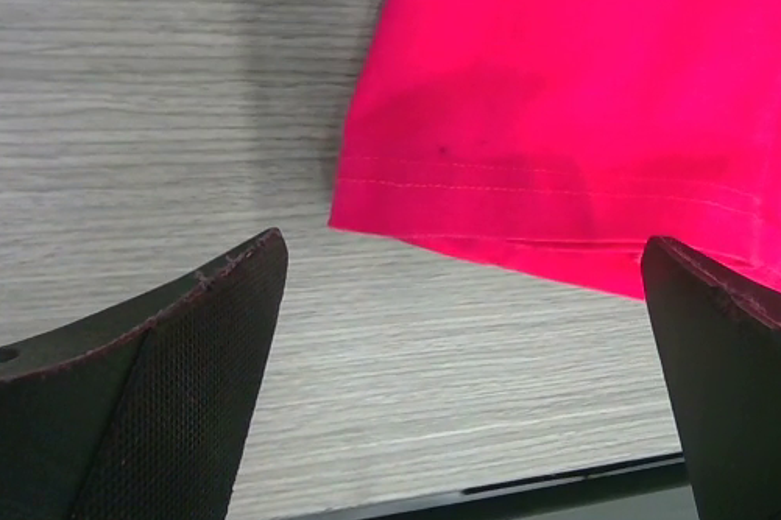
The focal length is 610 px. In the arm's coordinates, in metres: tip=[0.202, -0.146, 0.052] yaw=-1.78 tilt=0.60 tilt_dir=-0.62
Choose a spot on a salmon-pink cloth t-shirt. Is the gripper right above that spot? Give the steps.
Salmon-pink cloth t-shirt: pixel (674, 14)
Going straight down, the gripper lands at: (438, 197)
Gap right in the picture ≈ 0.075 m
Gap up in the picture ≈ 0.051 m
Picture right, in the arm's axes = (cos(yaw), sin(yaw)) = (cos(-1.78), sin(-1.78)) = (-0.208, -0.978)
Picture up, in the arm's axes = (-sin(yaw), cos(yaw)) = (0.978, -0.208)
Move = gap right × picture right + gap up × picture up = 0.075 × (-0.208, -0.978) + 0.051 × (0.978, -0.208) = (0.034, -0.084) m
Target = tip + move = (0.202, -0.146) + (0.034, -0.084) = (0.236, -0.230) m
Length of the move = √(0.034² + (-0.084)²) = 0.091 m
Lined up (within 0.02 m)? 0.091 ≥ 0.02, so no
